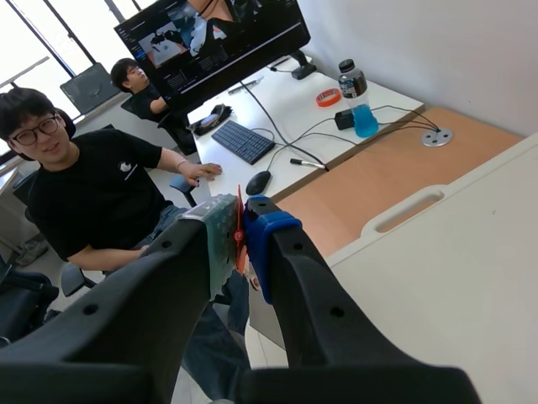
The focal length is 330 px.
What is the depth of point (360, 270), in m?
0.41
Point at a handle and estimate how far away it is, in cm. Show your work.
Pixel: (432, 193)
Edges: (361, 235), (444, 187)
Size in the image = sqrt((444 - 361)**2 + (235 - 187)**2) = 96 px
Actual size ~ 13.0 cm
Depth = focal length * actual size / size in the image = 330 * 13.0 / 96 = 44.7 cm
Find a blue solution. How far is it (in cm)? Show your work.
Pixel: (366, 126)
Edges: (361, 105), (369, 136)
Size in the image = sqrt((369 - 361)**2 + (136 - 105)**2) = 32 px
Actual size ~ 9.2 cm
Depth = focal length * actual size / size in the image = 330 * 9.2 / 32 = 94.9 cm
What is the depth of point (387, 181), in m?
0.81
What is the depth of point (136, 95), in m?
2.48
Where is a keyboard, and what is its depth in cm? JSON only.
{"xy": [244, 142], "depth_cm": 124.8}
